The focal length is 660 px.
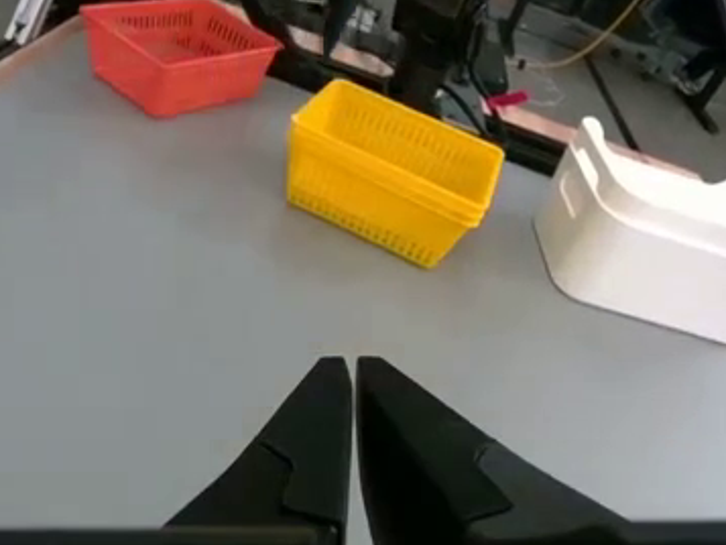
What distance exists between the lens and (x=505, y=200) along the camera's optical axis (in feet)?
2.108

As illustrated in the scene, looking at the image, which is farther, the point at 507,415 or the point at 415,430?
the point at 507,415

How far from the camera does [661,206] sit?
0.483m

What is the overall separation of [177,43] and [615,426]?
1.670 ft

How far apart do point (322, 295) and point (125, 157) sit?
19.1 cm

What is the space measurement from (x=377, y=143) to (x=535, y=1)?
377.7cm

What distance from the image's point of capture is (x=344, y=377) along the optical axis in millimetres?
100

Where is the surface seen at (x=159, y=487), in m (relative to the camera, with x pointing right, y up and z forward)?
(-0.094, -0.099, 0.297)

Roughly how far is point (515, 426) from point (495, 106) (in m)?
0.419

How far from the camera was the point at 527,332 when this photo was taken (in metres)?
0.489

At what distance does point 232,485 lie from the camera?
0.214 feet

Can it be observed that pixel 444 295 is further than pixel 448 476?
Yes

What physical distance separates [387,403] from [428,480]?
0.059ft

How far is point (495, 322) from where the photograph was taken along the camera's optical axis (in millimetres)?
487

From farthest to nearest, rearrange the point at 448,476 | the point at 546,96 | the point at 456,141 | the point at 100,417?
1. the point at 546,96
2. the point at 456,141
3. the point at 100,417
4. the point at 448,476

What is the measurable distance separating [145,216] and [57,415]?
176 millimetres

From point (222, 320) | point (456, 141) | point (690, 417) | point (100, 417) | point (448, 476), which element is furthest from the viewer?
point (456, 141)

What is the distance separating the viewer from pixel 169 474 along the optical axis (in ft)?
0.995

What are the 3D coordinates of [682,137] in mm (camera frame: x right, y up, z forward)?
(1626, 692, 3547)

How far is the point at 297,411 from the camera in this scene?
83mm

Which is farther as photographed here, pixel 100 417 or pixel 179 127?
pixel 179 127

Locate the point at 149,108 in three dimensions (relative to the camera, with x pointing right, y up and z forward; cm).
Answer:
(-18.0, 13.7, 54.4)

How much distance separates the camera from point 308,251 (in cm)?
47.7
